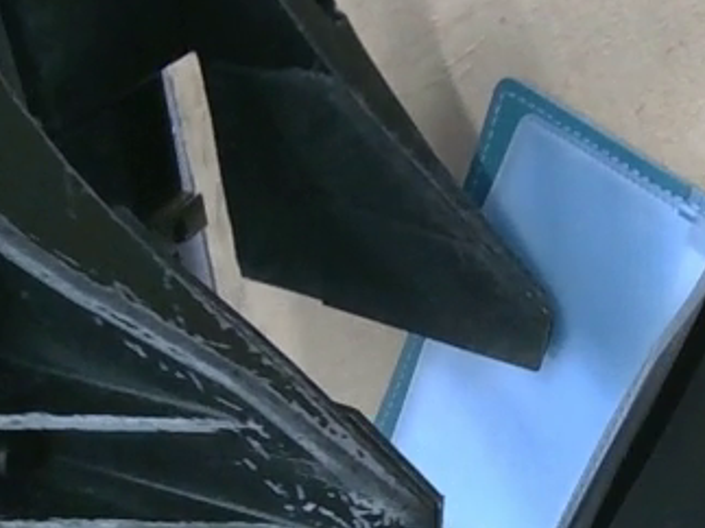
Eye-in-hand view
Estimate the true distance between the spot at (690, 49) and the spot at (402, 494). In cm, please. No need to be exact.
Approximately 10 centimeters.
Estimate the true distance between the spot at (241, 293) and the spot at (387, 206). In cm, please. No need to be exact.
Approximately 13 centimeters.
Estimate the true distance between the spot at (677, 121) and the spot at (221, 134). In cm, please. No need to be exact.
Approximately 9 centimeters.
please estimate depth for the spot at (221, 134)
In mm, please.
Approximately 206 millimeters.
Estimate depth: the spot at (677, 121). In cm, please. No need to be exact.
Approximately 18 centimeters.
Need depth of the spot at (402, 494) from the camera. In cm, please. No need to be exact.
Approximately 15 centimeters.
